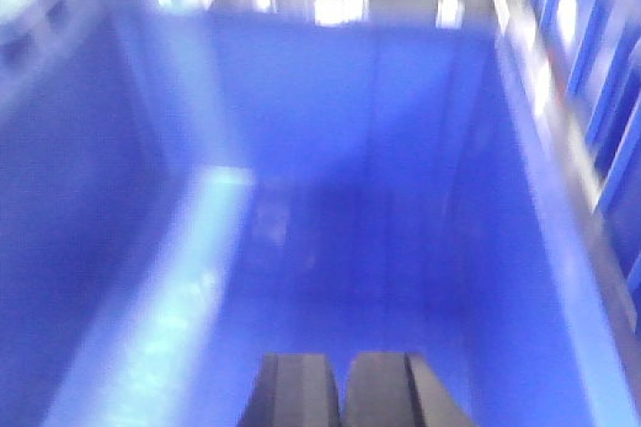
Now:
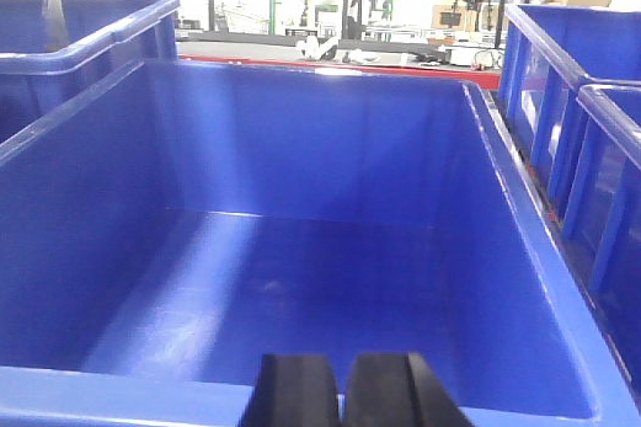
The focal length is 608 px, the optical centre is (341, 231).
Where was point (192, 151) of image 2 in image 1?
[172, 108]
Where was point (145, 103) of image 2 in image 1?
[112, 56]
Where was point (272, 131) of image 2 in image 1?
[265, 85]
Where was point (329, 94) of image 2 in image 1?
[332, 43]
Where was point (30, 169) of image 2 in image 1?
out of view
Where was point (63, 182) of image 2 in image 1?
[10, 191]
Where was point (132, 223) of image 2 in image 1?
[106, 203]
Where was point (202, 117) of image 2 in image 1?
[181, 69]
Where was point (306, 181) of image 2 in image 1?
[306, 142]
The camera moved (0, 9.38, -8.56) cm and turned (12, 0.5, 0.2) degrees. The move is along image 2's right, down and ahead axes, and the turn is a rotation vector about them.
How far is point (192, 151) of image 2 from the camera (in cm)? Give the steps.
Same point in image 1: (172, 108)
Lens distortion: small
Without the rotation = (172, 108) rotated by (-12, -0.5, -0.2) degrees = (169, 237)
Parallax in y = 237 − 151 = 86 px
Pixels from centre = 237 − 231 = 6 px
Depth = (focal length × move down − pixels from centre × move ahead) ÷ parallax = (608 × 9.38 − 6 × (-8.56)) ÷ 86 = (5703.04 − (-51.36)) ÷ 86 = 5754.4 ÷ 86 = 66.9 cm
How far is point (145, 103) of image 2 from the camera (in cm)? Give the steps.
Same point in image 1: (112, 56)
Lens distortion: small
Without the rotation = (112, 56) rotated by (-12, -0.5, -0.2) degrees = (114, 188)
Parallax in y = 188 − 103 = 85 px
Pixels from centre = 188 − 231 = -43 px
Depth = (focal length × move down − pixels from centre × move ahead) ÷ parallax = (608 × 9.38 − (-43) × (-8.56)) ÷ 85 = (5703.04 − 368.08) ÷ 85 = 5334.96 ÷ 85 = 62.8 cm
